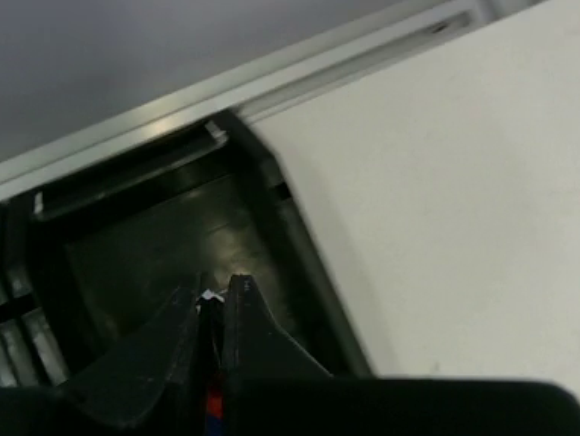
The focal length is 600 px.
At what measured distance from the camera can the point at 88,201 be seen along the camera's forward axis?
10.49 inches

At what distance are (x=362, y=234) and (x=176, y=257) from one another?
10.0 centimetres

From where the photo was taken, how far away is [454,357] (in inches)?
12.83

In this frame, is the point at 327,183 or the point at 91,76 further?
the point at 327,183

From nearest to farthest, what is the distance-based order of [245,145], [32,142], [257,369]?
[257,369], [245,145], [32,142]

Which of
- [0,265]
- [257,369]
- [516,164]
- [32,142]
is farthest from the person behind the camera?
[516,164]

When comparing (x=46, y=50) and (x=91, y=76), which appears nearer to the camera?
(x=46, y=50)

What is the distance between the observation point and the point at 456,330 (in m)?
0.33

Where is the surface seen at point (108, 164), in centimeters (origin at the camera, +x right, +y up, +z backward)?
(-8.7, 2.5, -27.8)

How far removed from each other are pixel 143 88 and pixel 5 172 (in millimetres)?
93

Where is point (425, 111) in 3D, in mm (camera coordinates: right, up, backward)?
(75, 59, -339)

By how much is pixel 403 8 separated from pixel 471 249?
0.491 ft

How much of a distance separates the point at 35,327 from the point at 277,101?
0.19 m

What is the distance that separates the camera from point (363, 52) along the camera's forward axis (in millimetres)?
352

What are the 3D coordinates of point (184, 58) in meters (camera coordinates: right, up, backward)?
(-0.054, 0.082, -0.301)

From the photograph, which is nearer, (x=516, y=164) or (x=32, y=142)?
(x=32, y=142)

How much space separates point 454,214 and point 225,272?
13.0cm

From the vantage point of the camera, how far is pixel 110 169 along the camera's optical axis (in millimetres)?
276

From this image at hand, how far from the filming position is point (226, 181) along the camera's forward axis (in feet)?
1.02

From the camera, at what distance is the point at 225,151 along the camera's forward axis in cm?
28.3

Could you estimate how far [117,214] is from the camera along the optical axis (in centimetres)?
29.5

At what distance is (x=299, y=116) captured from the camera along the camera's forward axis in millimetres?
330

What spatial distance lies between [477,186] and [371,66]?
0.301 feet
